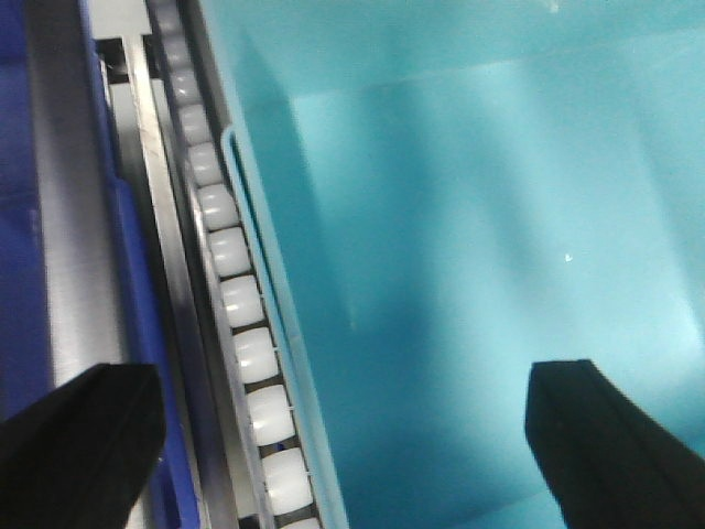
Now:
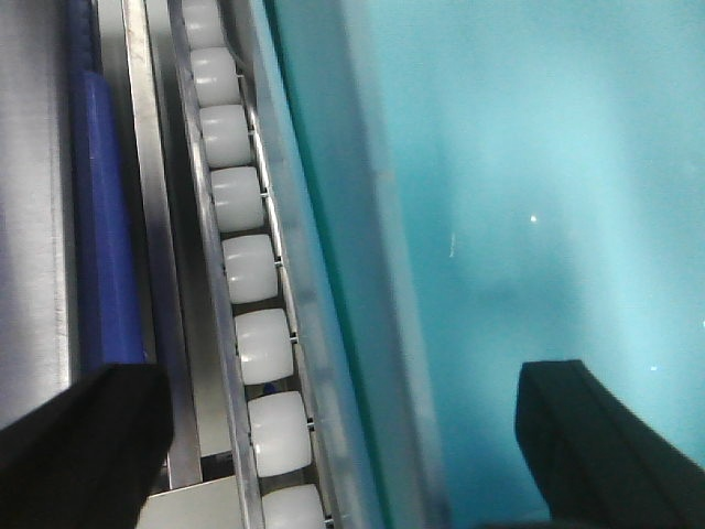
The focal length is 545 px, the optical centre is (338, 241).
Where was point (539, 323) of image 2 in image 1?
[467, 367]
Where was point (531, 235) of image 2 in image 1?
[457, 303]
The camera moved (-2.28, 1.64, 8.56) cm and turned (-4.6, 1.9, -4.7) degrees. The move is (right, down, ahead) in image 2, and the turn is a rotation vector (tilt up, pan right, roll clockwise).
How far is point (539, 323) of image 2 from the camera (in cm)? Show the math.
Same point in image 1: (467, 367)
Lens distortion: small
With the camera's turn undone = (467, 367) rotated by (4.6, -1.9, 4.7) degrees = (437, 330)
Disparity in x = 437 - 539 = -102 px
Pixels from centre = 437 - 338 = 99 px
Depth = (focal length * move right - pixels from centre * move ahead) / disparity = (545 * (-2.28) - 99 * 8.56) / (-102) = (-1242.6 - 847.44) / (-102) = -2090.04 / (-102) = 20.5 cm
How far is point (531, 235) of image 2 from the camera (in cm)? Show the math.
Same point in image 1: (457, 303)
Lens distortion: small
With the camera's turn undone = (457, 303) rotated by (4.6, -1.9, 4.7) degrees = (434, 267)
Disparity in x = 434 - 531 = -97 px
Pixels from centre = 434 - 338 = 96 px
Depth = (focal length * move right - pixels from centre * move ahead) / disparity = (545 * (-2.28) - 96 * 8.56) / (-97) = (-1242.6 - 821.76) / (-97) = -2064.36 / (-97) = 21.3 cm
